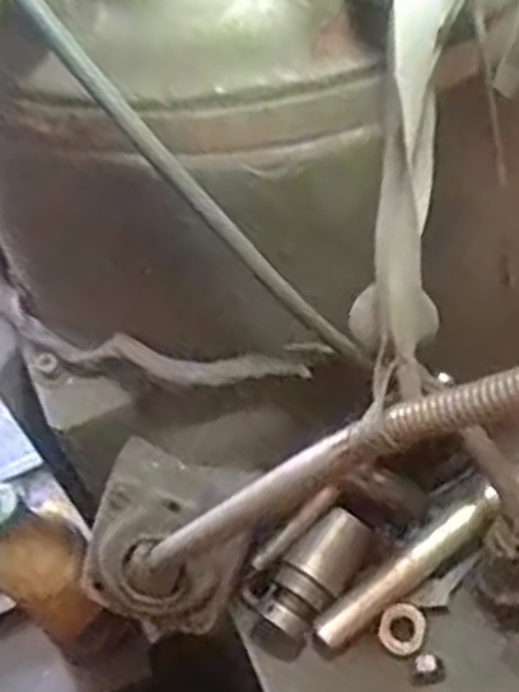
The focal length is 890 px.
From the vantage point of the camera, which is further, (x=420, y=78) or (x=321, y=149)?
(x=321, y=149)

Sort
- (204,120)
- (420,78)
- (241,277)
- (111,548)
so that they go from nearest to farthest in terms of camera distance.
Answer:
(420,78) → (204,120) → (241,277) → (111,548)

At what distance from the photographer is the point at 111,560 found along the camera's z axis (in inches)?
19.74

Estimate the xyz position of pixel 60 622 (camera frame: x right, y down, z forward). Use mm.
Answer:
(-141, 198, 644)

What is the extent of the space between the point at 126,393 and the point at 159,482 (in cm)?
5.5

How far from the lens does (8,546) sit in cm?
61.0

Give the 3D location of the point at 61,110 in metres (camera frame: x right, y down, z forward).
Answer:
(-0.083, -0.100, 0.389)

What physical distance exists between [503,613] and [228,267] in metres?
0.29

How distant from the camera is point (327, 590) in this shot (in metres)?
0.55

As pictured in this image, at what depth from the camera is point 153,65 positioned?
1.199 ft

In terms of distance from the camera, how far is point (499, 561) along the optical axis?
1.623ft

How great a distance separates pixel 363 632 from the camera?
0.55 meters

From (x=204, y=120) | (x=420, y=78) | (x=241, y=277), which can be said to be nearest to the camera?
(x=420, y=78)

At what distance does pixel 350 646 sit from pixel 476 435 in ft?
0.51

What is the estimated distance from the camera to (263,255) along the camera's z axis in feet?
1.38

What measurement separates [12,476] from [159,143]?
0.52m

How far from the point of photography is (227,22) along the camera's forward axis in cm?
35.6

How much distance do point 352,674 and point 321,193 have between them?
30.5 centimetres

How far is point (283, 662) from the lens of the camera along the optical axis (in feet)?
1.82

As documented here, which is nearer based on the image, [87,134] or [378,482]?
[87,134]

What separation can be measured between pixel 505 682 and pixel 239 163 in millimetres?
347

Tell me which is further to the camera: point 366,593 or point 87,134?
point 366,593

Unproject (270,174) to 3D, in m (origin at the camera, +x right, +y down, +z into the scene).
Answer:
(0.005, -0.075, 0.397)
